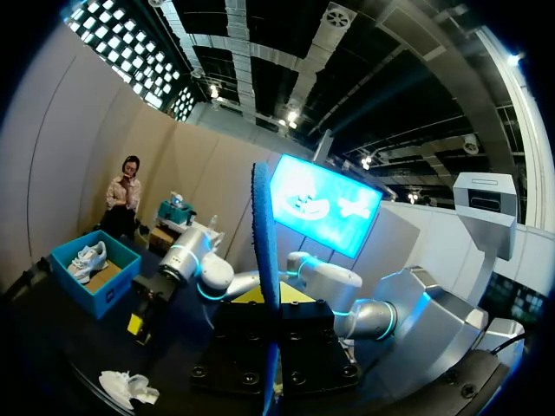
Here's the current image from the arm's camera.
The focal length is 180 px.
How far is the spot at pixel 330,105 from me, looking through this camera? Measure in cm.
485.5 cm.
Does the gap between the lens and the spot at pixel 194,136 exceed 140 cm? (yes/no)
Yes.
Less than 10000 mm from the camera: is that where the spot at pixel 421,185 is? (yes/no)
Yes.
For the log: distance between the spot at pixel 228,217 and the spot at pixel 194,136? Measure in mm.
1293 mm.
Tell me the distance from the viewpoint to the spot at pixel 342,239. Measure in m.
1.550 m.
